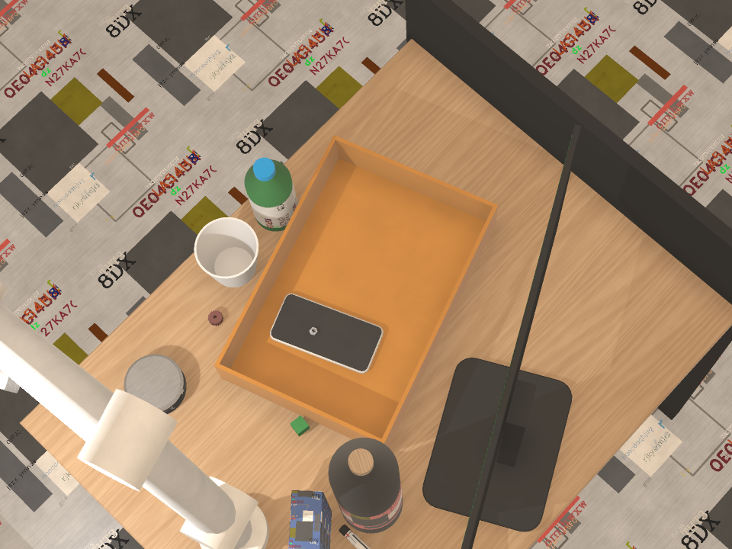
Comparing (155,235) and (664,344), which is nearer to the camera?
(664,344)

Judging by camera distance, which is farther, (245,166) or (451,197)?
(245,166)

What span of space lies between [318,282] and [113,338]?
0.307 meters

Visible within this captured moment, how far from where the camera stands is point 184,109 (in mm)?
3001

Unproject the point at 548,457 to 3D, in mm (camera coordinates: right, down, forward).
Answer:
(254, 254, 2034)

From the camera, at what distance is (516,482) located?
2026 millimetres

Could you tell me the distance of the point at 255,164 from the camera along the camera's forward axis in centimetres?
201.4

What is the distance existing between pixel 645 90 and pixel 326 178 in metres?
1.038

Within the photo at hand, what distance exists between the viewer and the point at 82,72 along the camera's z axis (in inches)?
119.57

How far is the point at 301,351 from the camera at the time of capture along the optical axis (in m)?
2.104

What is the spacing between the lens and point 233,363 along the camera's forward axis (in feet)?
6.899

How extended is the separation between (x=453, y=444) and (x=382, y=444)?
25.0cm

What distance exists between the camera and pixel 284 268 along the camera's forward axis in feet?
7.030

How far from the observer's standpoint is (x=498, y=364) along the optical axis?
81.80 inches

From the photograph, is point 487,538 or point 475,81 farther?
point 475,81

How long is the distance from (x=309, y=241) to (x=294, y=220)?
6.9cm

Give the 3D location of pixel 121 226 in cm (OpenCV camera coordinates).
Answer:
(-48.9, -9.7, 293.0)
